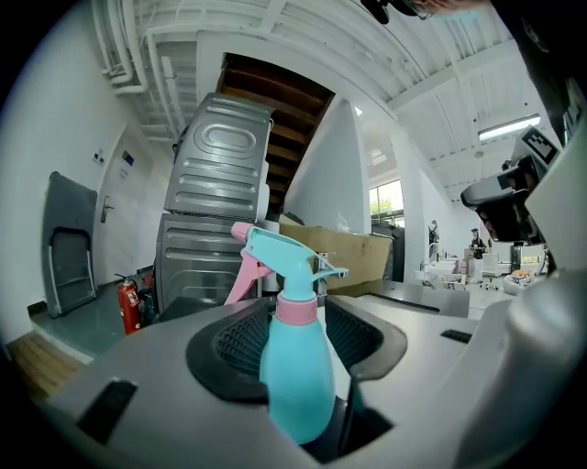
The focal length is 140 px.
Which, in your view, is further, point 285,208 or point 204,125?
point 285,208

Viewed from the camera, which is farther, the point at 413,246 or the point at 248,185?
the point at 413,246

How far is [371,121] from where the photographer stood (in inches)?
55.67

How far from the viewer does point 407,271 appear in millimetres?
1330

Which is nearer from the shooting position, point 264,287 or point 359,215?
point 264,287

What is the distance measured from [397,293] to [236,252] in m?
0.765

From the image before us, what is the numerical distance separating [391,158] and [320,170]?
2.558 m

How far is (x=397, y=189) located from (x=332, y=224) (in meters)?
3.759

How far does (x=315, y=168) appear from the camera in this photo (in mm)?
1770

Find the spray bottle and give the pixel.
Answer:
(296, 376)

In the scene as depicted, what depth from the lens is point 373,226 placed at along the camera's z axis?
3.953 ft

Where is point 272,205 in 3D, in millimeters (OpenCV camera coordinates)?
(-411, -496, 2502)

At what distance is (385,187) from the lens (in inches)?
156.50

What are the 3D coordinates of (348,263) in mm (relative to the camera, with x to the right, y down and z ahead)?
(255, 147, 624)

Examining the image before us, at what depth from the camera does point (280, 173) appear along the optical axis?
1.960 m

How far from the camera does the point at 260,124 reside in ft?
2.394

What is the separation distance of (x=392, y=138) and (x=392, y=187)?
2.829 meters

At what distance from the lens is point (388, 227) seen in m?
1.345
